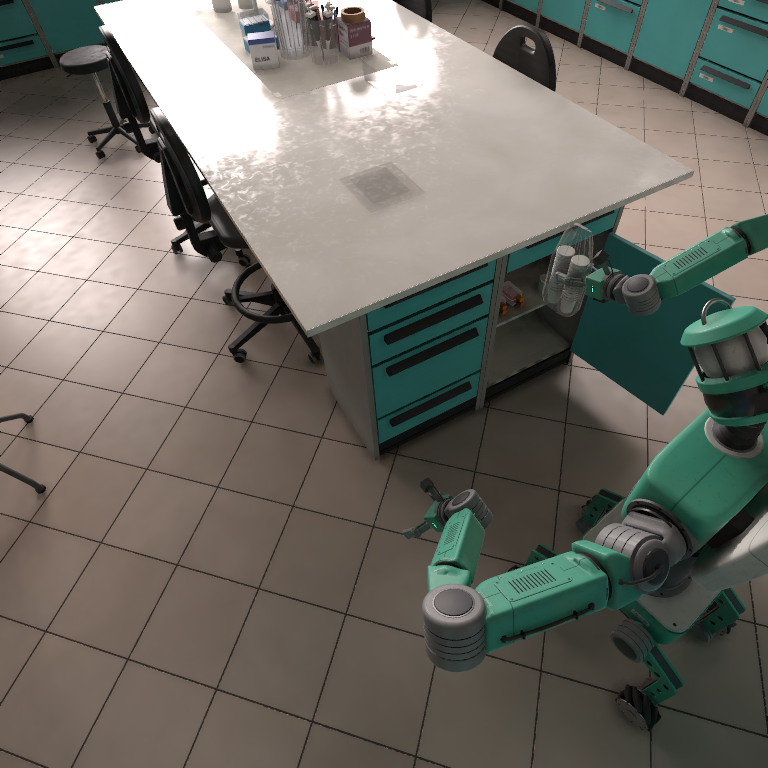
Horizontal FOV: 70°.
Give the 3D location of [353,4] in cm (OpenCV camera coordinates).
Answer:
(-15.3, -190.6, 274.2)

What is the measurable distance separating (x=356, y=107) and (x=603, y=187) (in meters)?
0.971

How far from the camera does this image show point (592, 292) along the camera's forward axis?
4.404ft

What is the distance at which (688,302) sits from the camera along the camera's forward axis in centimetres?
173.3

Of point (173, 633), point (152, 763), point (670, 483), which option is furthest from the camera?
point (173, 633)

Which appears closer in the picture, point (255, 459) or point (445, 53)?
point (255, 459)

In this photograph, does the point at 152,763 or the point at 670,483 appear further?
the point at 152,763

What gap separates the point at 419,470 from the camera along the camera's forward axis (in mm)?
2098

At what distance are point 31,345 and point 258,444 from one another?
1320mm

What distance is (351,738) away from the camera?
156.7 cm

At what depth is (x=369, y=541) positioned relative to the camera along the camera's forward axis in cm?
193.2

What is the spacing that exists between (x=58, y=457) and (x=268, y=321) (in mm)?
1006

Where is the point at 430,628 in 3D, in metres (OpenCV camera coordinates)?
(0.071, 0.375, 0.838)

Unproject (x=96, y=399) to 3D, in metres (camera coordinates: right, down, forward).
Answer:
(-1.258, 0.068, 2.388)

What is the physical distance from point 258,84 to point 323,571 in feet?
6.271

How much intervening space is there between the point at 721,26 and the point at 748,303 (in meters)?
2.109

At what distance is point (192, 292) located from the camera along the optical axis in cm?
279.9

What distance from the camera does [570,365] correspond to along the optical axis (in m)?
2.389

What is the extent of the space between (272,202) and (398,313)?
20.98 inches

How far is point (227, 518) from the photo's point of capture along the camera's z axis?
2009mm

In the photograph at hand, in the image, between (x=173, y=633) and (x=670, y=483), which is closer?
(x=670, y=483)

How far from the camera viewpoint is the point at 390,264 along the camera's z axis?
147.4 cm

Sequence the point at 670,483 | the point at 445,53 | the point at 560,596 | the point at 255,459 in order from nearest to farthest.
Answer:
the point at 560,596
the point at 670,483
the point at 255,459
the point at 445,53
